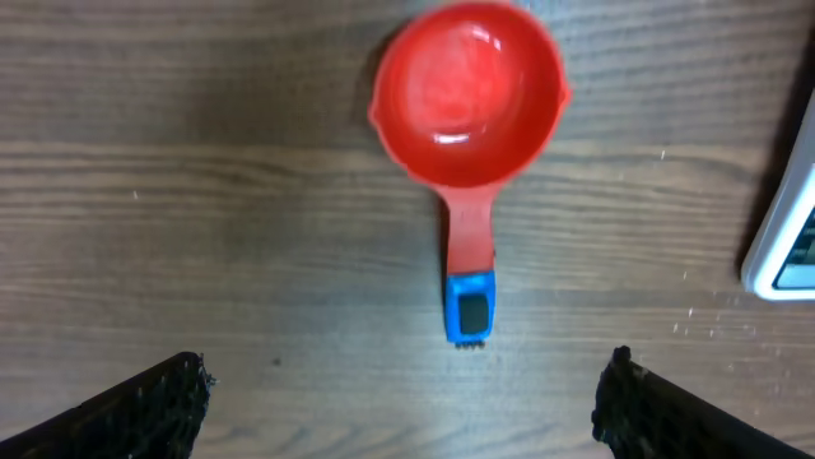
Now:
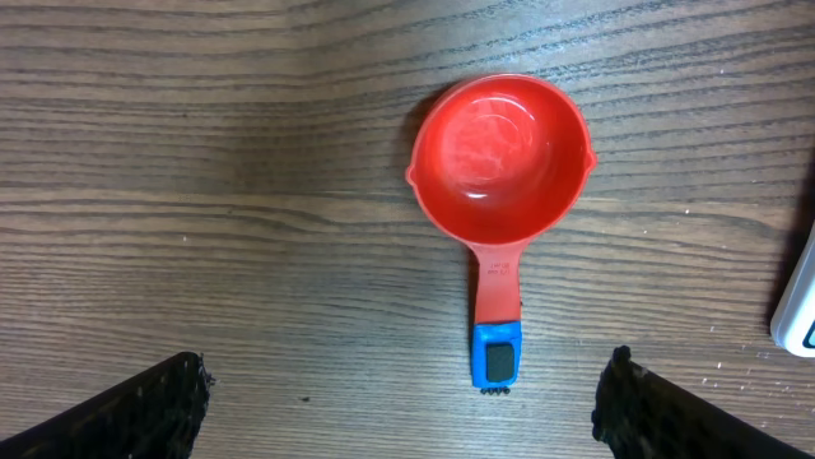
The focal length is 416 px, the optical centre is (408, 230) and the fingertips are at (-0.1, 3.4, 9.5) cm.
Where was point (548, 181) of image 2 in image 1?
[520, 121]
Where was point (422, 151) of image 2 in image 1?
[385, 88]
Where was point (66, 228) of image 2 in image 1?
[2, 186]
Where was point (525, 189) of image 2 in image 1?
[496, 129]
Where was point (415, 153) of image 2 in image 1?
[378, 91]
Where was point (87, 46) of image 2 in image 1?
out of view
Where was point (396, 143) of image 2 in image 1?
[359, 84]
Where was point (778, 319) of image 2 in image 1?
[749, 263]
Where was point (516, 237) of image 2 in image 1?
[487, 180]
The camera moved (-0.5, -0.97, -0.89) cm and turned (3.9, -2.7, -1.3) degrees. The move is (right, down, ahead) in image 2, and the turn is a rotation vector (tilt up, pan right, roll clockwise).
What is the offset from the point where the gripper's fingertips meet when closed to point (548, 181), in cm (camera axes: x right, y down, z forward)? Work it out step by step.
Match in image 1: (520, 121)
Lens distortion: small
Corrected for the turn = (520, 121) rotated by (-3.9, 2.7, 1.3) degrees = (542, 152)
Disparity in y = 152 - 181 = -29 px
Pixels from centre = 152 - 230 = -78 px
Depth = (focal length * move down - pixels from centre * move ahead) / disparity = (416 * (-0.97) - (-78) * (-0.89)) / (-29) = (-403.52 - 69.42) / (-29) = -472.94 / (-29) = 16.3 cm
Right of the camera = (x - centre x) * depth / focal length = (548 - 408) * 16.3 / 416 = 5.5 cm
Down from the camera = (y - centre y) * depth / focal length = (181 - 230) * 16.3 / 416 = -1.9 cm
Offset = (right, down, depth) - fingertips = (5.5, -1.9, 16.3) - (-0.1, 3.4, 9.5) = (5.6, -5.3, 6.8) cm
Would the fingertips close on that exact spot? no
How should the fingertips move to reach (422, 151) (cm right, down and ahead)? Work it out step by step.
Match in image 1: (385, 88)
Lens distortion: small
Corrected for the turn = (385, 88) rotated by (-3.9, 2.7, 1.3) degrees = (408, 119)
Disparity in y = 119 - 151 = -32 px
Pixels from centre = 119 - 230 = -111 px
Depth = (focal length * move down - pixels from centre * move ahead) / disparity = (416 * (-0.97) - (-111) * (-0.89)) / (-32) = (-403.52 - 98.79) / (-32) = -502.31 / (-32) = 15.7 cm
Right of the camera = (x - centre x) * depth / focal length = (422 - 408) * 15.7 / 416 = 0.5 cm
Down from the camera = (y - centre y) * depth / focal length = (151 - 230) * 15.7 / 416 = -3.0 cm
Offset = (right, down, depth) - fingertips = (0.5, -3.0, 15.7) - (-0.1, 3.4, 9.5) = (0.6, -6.4, 6.2) cm
Would the fingertips close on that exact spot? no
